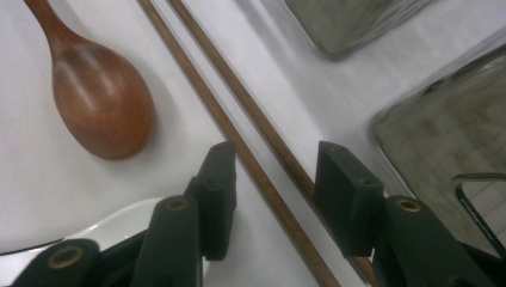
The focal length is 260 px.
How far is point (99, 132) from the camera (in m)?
0.113
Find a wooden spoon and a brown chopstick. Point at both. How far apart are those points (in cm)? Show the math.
Wooden spoon: at (100, 92), depth ≈ 11.6 cm
Brown chopstick: at (313, 260), depth ≈ 12.5 cm
Gap in the image plane ≈ 12.5 cm
Depth gap = 12.5 - 11.6 = 0.9 cm
Total distance = √(gap in the image plane² + depth gap²) = √(12.5² + 0.9²) = 12.5 cm
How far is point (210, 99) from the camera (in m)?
0.134
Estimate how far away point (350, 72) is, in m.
0.138
